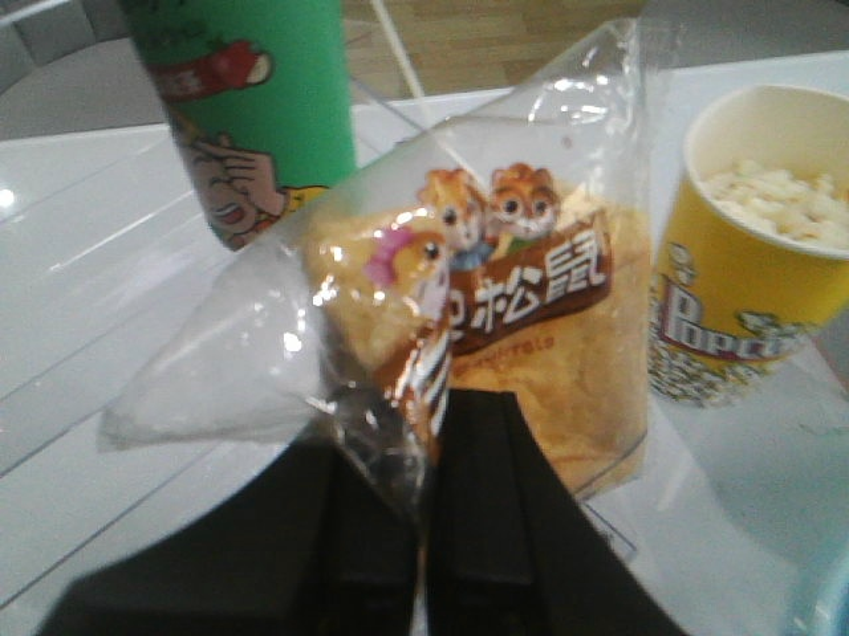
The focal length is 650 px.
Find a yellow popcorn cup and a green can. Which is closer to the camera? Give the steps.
Yellow popcorn cup: at (748, 253), depth ≈ 29.8 cm
Green can: at (254, 106), depth ≈ 20.7 cm
Comparison: 20.7 < 29.8
Closer: green can
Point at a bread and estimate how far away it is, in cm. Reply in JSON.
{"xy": [531, 331], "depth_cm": 12.2}
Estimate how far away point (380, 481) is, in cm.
8.9
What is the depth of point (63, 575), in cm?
38.4
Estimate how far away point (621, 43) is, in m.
0.147
